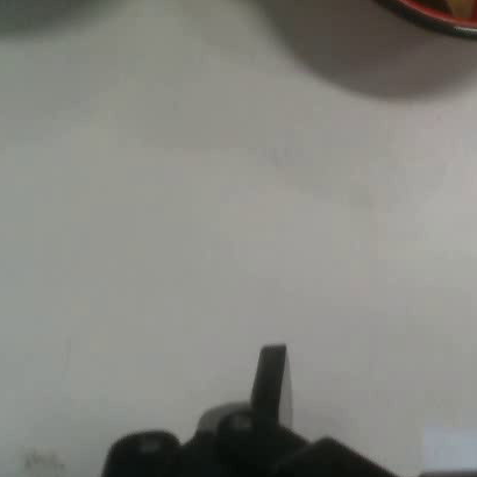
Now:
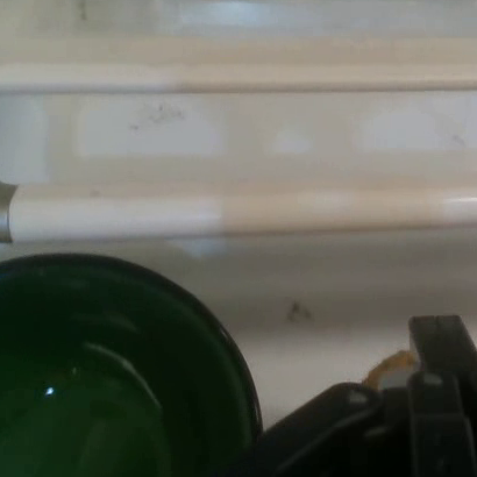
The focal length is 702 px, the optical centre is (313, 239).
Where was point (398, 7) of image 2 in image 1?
out of view
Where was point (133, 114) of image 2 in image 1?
out of view
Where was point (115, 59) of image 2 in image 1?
out of view
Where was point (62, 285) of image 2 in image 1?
out of view
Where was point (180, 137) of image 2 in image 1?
out of view
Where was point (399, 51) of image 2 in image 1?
out of view
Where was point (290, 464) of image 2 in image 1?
moved
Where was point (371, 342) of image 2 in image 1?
out of view
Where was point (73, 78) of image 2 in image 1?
out of view
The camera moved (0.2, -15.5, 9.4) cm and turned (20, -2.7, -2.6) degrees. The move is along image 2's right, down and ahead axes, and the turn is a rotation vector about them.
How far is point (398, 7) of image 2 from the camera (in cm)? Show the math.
Same point in image 1: out of view, so can't triangulate
Depth ≈ 43.2 cm
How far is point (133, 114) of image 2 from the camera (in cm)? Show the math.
Same point in image 1: out of view, so can't triangulate
Depth ≈ 38.0 cm
